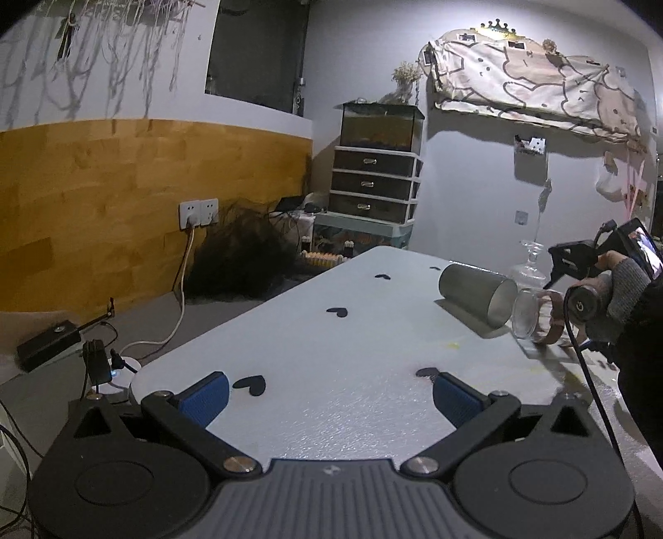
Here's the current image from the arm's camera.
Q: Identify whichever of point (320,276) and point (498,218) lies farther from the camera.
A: The more distant is point (498,218).
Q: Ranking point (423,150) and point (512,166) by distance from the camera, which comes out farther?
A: Point (423,150) is deeper.
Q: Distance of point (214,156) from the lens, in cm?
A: That's 91.6 cm.
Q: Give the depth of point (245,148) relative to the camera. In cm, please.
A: 103.4 cm or so.
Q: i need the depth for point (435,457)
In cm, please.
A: 6.3 cm from the camera.
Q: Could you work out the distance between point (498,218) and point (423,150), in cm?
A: Estimated: 43.0 cm.
